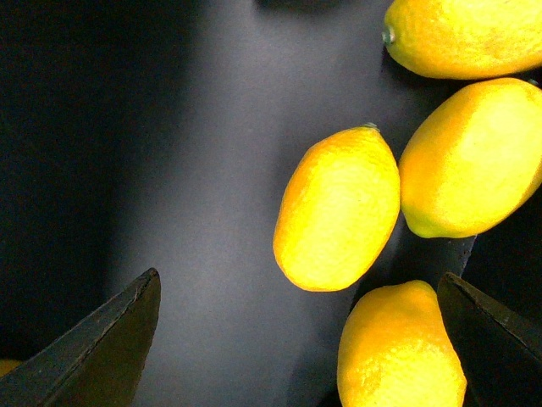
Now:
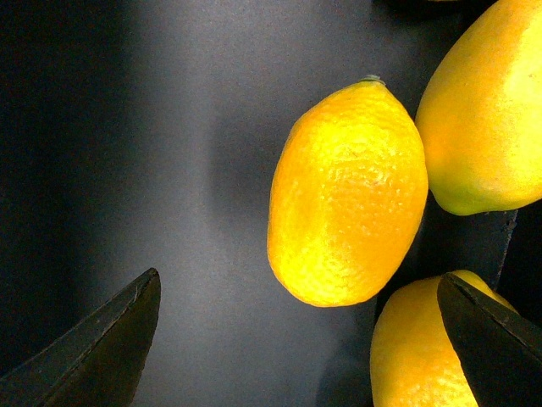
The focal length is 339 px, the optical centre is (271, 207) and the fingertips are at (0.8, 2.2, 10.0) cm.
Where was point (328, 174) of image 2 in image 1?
[327, 189]
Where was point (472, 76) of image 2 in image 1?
[439, 137]
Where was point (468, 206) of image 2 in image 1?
[428, 230]
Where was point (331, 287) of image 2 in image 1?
[317, 272]
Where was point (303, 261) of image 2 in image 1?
[299, 250]
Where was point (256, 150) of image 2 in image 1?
[276, 165]
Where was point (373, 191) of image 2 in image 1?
[357, 206]
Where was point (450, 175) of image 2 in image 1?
[417, 205]
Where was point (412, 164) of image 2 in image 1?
[389, 191]
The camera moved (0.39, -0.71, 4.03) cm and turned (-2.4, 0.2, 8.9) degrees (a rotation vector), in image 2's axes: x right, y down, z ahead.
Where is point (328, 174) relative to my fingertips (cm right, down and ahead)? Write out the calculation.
Same point in image 1: (327, 189)
Lens distortion: small
With the camera's turn undone = (327, 189) rotated by (2.4, -0.2, -8.9) degrees = (321, 166)
Parallax in y = 166 - 174 = -8 px, too small to triangulate
Depth by eye: about 10.2 cm
Right of the camera = (x - centre x) * depth / focal length = (328 - 271) * 10.2 / 339 = 1.7 cm
Down from the camera = (y - centre y) * depth / focal length = (174 - 207) * 10.2 / 339 = -1.0 cm
Offset = (right, down, depth) - fingertips = (1.7, -1.0, 10.2) - (0.8, 2.2, 10.0) = (0.9, -3.2, 0.2) cm
Would the fingertips close on that exact spot? no
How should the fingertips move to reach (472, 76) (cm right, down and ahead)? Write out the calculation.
Same point in image 1: (439, 137)
Lens distortion: small
With the camera's turn undone = (439, 137) rotated by (2.4, -0.2, -8.9) degrees = (425, 97)
Parallax in x = 425 - 472 = -47 px
Pixels from centre = 425 - 271 = 154 px
Depth = (focal length * move right - pixels from centre * move ahead) / parallax = (339 * 0.39 - 154 * 4.03) / (-47) = (132.21 - 620.62) / (-47) = -488.41 / (-47) = 10.4 cm
Right of the camera: about 6.3 cm
Down from the camera: about -4.1 cm
Offset = (right, down, depth) - fingertips = (6.3, -4.1, 10.4) - (0.8, 2.2, 10.0) = (5.5, -6.3, 0.4) cm
Would the fingertips close on that exact spot? no
